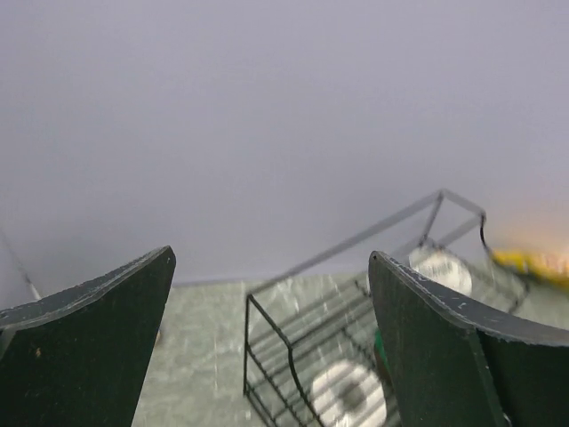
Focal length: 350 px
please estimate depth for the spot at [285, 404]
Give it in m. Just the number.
0.519
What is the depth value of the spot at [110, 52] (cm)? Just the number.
44.1
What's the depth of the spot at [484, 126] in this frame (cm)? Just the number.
62.4
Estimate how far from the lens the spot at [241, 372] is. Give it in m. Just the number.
0.572
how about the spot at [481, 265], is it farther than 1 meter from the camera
No.
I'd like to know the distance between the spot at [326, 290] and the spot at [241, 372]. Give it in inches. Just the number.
9.5
